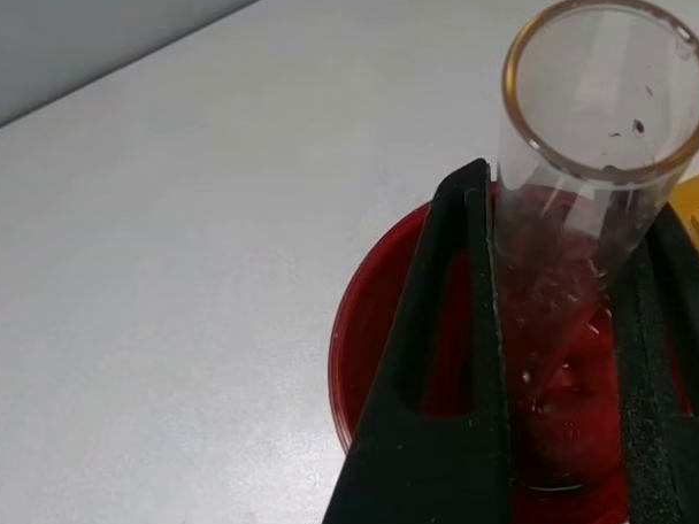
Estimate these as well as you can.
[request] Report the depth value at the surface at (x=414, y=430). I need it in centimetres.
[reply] About 8.2 centimetres
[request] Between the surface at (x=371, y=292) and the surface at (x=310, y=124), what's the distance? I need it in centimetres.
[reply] About 13.9 centimetres
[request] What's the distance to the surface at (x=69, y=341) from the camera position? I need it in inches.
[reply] About 12.6 inches
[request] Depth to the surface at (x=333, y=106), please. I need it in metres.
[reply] About 0.300 metres
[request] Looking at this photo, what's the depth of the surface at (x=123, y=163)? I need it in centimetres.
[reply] About 33.2 centimetres
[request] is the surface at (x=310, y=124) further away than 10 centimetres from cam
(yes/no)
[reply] Yes
